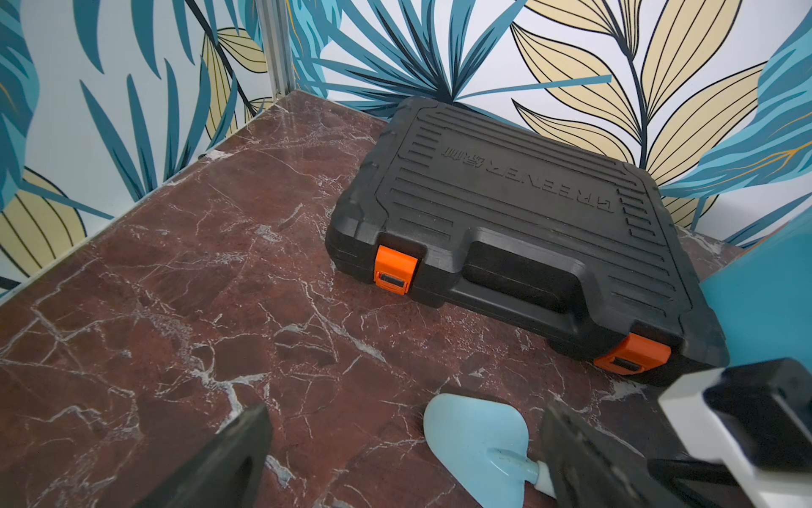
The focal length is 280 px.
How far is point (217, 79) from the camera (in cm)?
42.7
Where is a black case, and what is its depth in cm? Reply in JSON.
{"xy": [537, 230], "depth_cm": 28.1}
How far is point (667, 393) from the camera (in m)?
0.14
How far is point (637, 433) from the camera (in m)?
0.26
